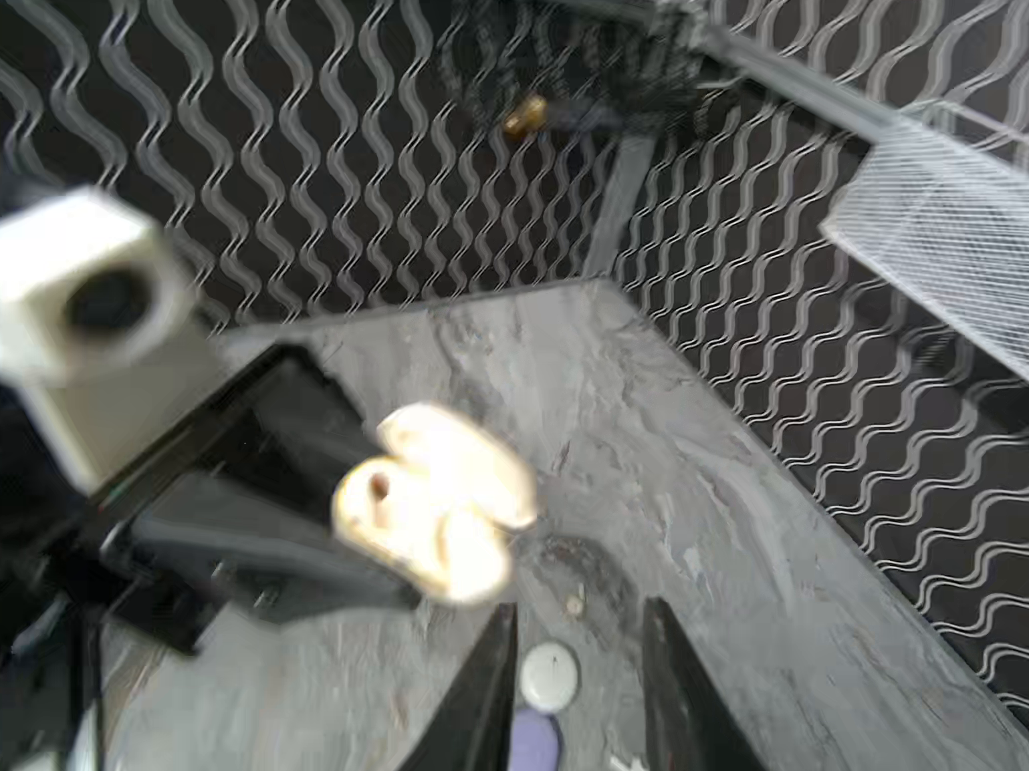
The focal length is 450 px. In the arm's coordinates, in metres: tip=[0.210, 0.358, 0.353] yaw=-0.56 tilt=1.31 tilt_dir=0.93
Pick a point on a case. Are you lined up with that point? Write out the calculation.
Case: at (431, 502)
Going straight down, the gripper lands: below the picture
Error right in the picture ~ -0.036 m
Error up in the picture ~ 0.040 m
Picture right, in the arm's axes = (cos(yaw), sin(yaw)) = (cos(-0.56), sin(-0.56)) = (0.847, -0.531)
Picture up, in the arm's axes = (-sin(yaw), cos(yaw)) = (0.531, 0.847)
Move = error right * picture right + error up * picture up = -0.036 * (0.847, -0.531) + 0.040 * (0.531, 0.847) = (-0.009, 0.053) m
Target = tip + move = (0.210, 0.358) + (-0.009, 0.053) = (0.201, 0.411) m
Length of the move = sqrt((-0.009)**2 + 0.053**2) = 0.054 m
Lined up (within 0.02 m)? 0.054 >= 0.02, so no
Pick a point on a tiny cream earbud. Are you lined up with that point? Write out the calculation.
Tiny cream earbud: at (575, 605)
Going straight down, the gripper lands: below the picture
Error right in the picture ~ 0.102 m
Error up in the picture ~ 0.144 m
Picture right, in the arm's axes = (cos(yaw), sin(yaw)) = (cos(-0.56), sin(-0.56)) = (0.847, -0.531)
Picture up, in the arm's axes = (-sin(yaw), cos(yaw)) = (0.531, 0.847)
Move = error right * picture right + error up * picture up = 0.102 * (0.847, -0.531) + 0.144 * (0.531, 0.847) = (0.163, 0.068) m
Target = tip + move = (0.210, 0.358) + (0.163, 0.068) = (0.373, 0.426) m
Length of the move = sqrt(0.163**2 + 0.068**2) = 0.177 m
Lined up (within 0.02 m)? 0.177 >= 0.02, so no
